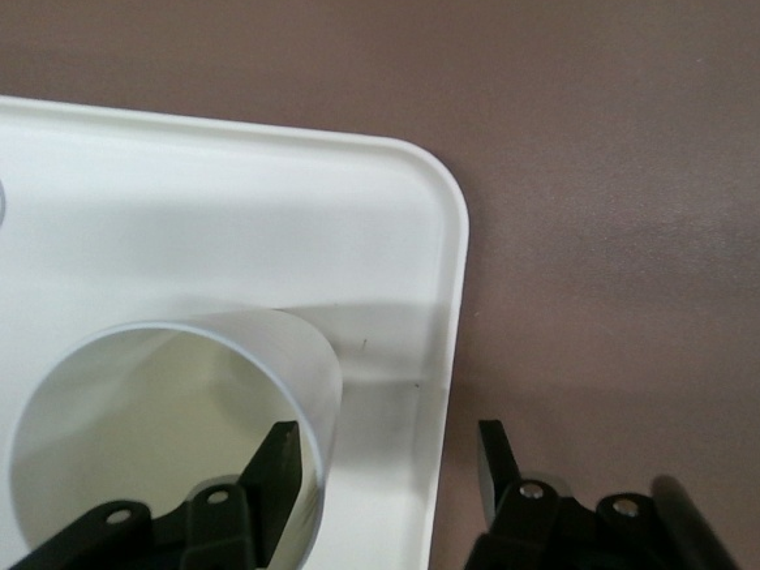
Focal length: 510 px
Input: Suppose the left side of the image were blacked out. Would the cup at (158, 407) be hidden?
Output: yes
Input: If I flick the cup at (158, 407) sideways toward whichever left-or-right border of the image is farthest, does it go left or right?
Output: right
